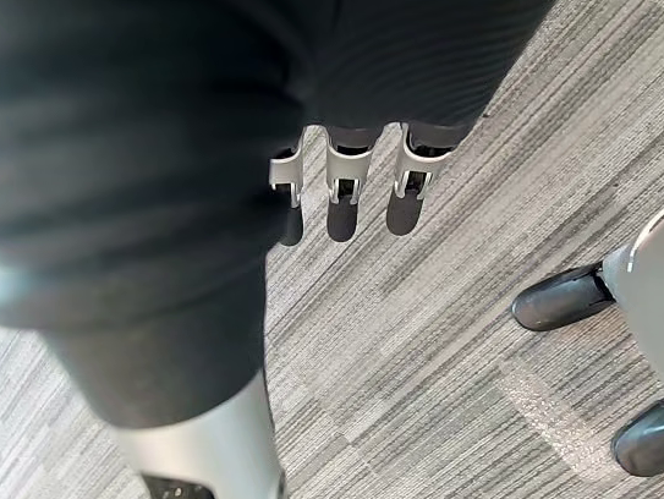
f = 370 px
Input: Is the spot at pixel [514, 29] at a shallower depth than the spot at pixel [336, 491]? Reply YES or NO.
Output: YES
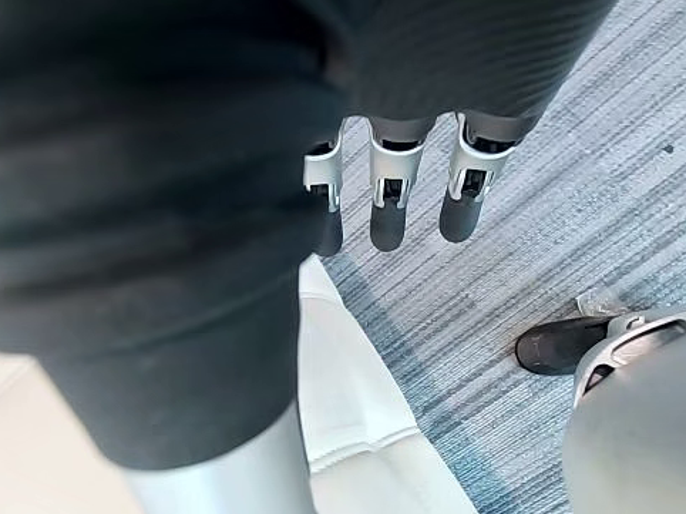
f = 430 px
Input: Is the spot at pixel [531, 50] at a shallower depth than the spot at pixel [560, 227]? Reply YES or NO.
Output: YES
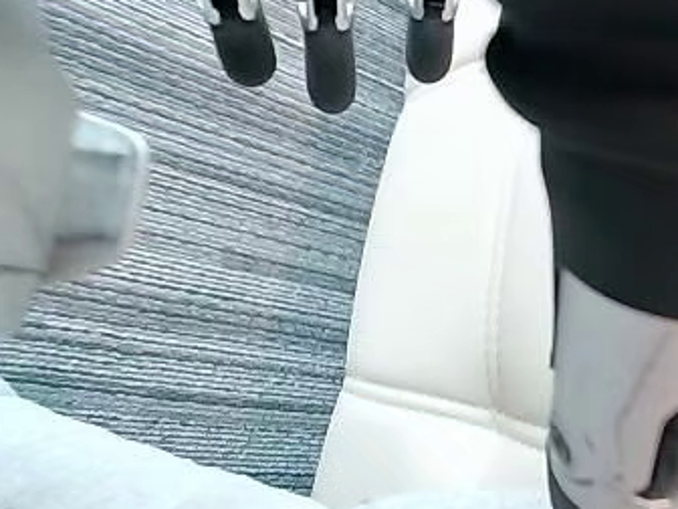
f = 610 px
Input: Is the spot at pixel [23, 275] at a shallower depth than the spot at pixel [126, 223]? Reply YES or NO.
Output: YES
